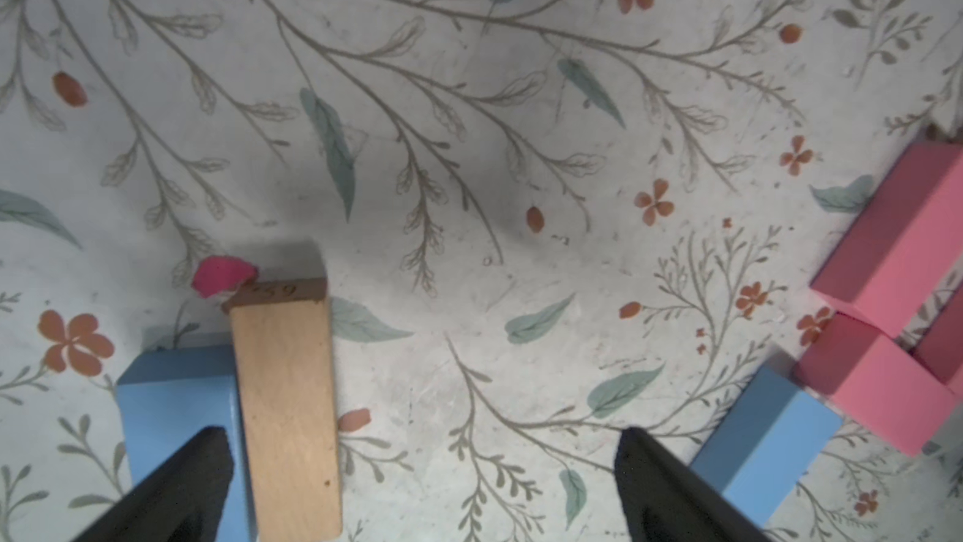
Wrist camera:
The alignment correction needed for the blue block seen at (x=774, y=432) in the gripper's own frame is 13 cm right and 4 cm down.
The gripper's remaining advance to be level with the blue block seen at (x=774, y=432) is 4 cm.
